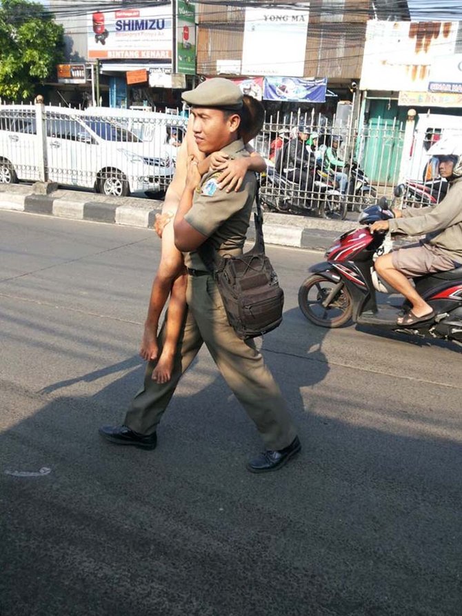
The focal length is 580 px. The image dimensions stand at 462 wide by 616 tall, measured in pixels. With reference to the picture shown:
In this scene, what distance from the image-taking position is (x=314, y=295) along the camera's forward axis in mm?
6020

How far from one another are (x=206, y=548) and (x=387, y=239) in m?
6.86

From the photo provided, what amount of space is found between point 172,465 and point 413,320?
2468 mm

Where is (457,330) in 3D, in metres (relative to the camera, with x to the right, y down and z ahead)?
(1.74, 0.18, 4.45)

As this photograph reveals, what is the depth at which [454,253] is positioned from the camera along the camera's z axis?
450 centimetres

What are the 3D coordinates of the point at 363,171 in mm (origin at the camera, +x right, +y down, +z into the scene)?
(2420, -2489, 10531)

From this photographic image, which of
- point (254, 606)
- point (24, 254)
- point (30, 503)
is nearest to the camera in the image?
point (254, 606)

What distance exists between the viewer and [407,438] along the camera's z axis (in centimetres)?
337

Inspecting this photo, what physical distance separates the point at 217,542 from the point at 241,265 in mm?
1197

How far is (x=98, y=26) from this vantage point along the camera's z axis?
68.1 feet

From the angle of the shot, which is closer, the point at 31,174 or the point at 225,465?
the point at 225,465

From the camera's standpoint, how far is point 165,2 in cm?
1922

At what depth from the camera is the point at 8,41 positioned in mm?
20328

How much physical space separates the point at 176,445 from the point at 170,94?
2011cm

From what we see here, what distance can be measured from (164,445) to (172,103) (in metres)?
20.0

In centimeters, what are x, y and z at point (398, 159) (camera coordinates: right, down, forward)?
(284, -253, 981)

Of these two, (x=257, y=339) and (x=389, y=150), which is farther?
(x=389, y=150)

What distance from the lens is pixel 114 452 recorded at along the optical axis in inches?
121

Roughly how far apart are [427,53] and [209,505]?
1727cm

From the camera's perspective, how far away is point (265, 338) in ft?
16.2

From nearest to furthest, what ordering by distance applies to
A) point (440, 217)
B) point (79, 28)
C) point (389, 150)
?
point (440, 217) < point (389, 150) < point (79, 28)

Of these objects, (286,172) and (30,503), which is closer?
(30,503)

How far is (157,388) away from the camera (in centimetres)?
298
